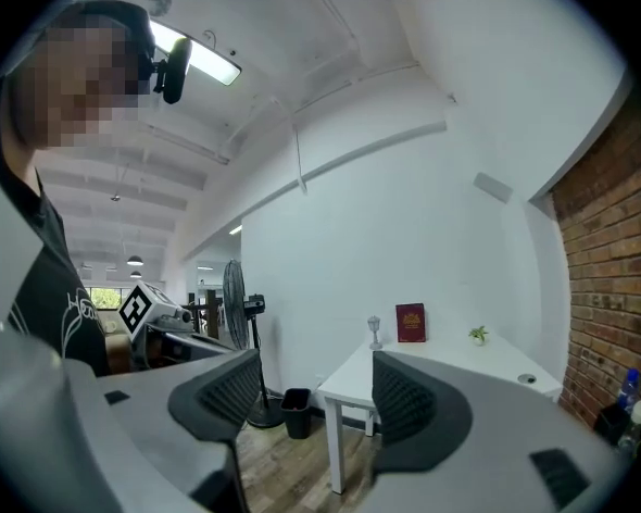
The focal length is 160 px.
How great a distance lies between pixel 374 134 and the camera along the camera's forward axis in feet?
3.631

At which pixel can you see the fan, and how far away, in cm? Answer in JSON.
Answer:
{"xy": [237, 312], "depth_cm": 109.2}

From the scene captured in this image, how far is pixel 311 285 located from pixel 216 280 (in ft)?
9.789

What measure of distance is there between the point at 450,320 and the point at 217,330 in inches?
113.07

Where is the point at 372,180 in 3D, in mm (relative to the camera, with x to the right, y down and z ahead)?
(377, -553, 1124)

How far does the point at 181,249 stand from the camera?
319.7 centimetres

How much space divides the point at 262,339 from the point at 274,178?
1.675 metres

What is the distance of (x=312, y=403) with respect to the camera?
1098mm

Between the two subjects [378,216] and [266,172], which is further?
[266,172]

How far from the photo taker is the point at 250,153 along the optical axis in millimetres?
1996

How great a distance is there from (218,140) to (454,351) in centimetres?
332.8

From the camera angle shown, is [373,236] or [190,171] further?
[190,171]

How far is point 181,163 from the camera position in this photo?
2198 millimetres

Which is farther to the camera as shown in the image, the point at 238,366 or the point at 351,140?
the point at 351,140

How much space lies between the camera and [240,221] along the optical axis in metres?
1.984

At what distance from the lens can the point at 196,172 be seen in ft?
8.306

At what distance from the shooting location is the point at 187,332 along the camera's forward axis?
0.198 m

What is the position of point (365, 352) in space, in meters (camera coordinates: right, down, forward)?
(0.247, 0.515, 0.787)
